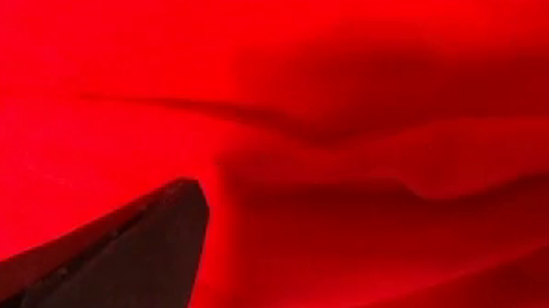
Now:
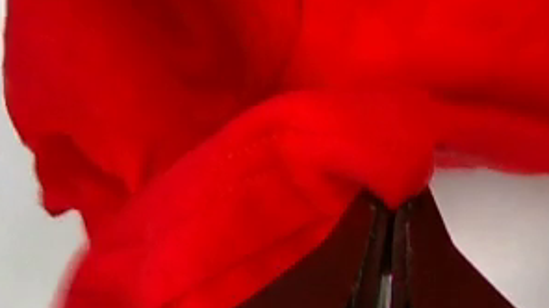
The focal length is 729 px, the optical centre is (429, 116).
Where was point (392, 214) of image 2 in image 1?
on the gripper
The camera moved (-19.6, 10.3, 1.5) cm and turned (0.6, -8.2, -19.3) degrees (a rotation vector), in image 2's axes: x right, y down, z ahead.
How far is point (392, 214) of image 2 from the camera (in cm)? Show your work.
Same point in image 1: it moves with the camera, so can't triangulate
Estimated depth ≈ 12.2 cm
